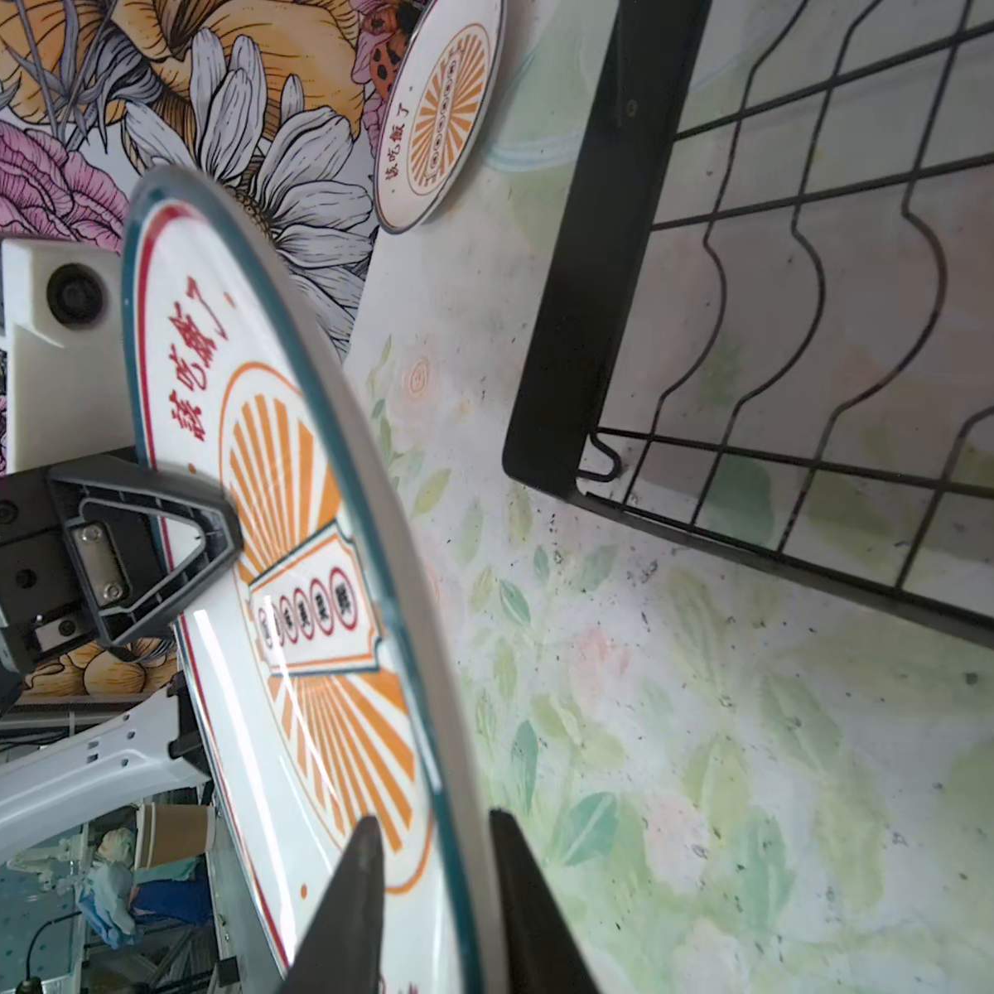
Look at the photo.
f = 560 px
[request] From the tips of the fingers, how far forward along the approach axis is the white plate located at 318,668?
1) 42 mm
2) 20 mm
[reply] 1)
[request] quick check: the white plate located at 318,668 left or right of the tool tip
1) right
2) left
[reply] 2)
